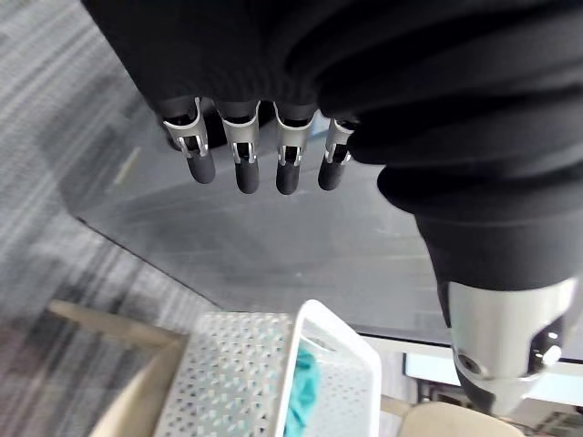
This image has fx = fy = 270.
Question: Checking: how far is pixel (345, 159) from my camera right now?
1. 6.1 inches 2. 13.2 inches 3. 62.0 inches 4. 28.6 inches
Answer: 1.

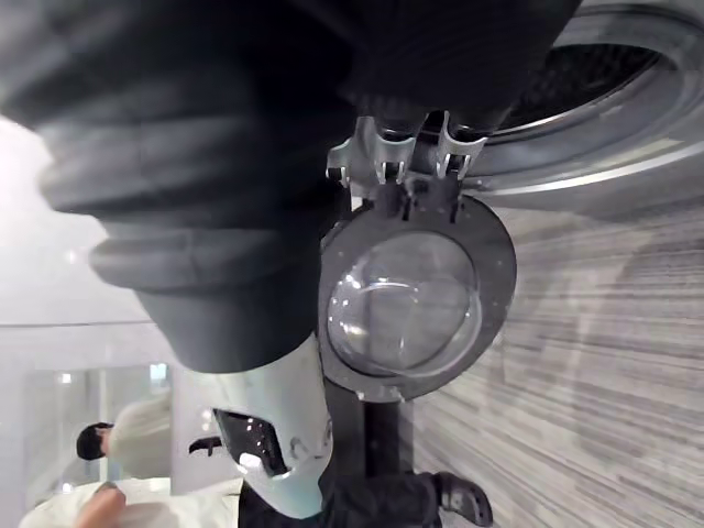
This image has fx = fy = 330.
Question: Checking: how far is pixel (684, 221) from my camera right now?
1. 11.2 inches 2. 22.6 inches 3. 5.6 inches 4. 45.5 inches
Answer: 2.

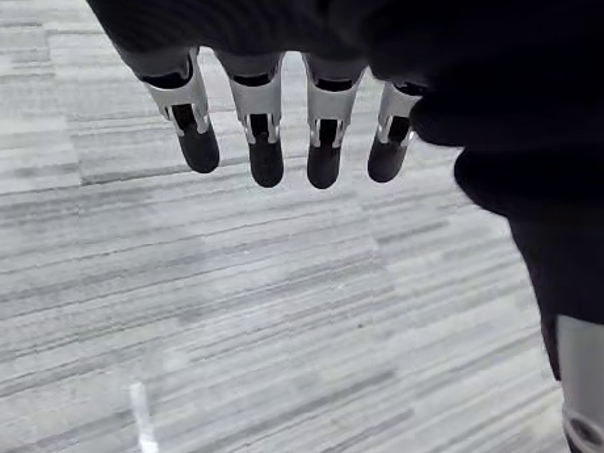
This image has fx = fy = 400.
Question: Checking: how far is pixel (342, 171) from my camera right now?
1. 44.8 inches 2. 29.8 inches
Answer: 2.

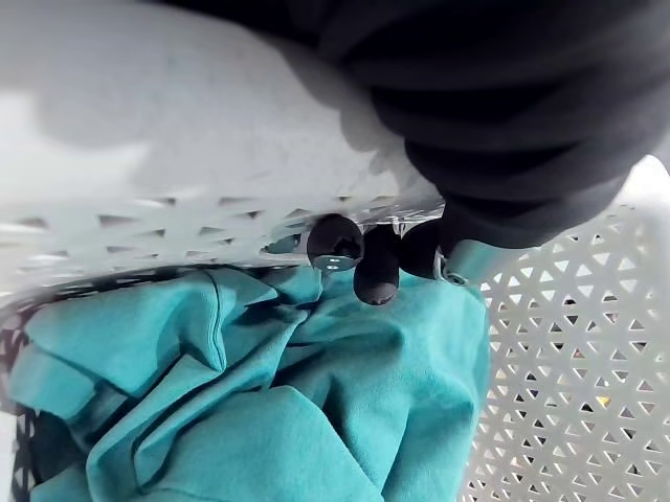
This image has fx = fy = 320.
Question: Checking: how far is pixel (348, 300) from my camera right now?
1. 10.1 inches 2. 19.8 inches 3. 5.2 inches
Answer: 3.

